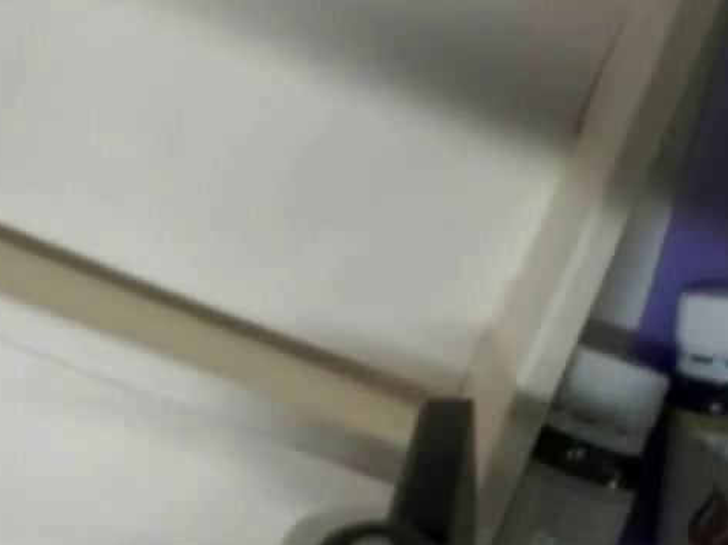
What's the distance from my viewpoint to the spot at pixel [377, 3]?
188mm
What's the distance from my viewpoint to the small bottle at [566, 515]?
177mm
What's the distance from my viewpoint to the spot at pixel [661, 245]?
197mm
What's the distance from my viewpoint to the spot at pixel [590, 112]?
191mm
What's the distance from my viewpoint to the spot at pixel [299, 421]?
187mm
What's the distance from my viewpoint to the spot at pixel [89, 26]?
185mm
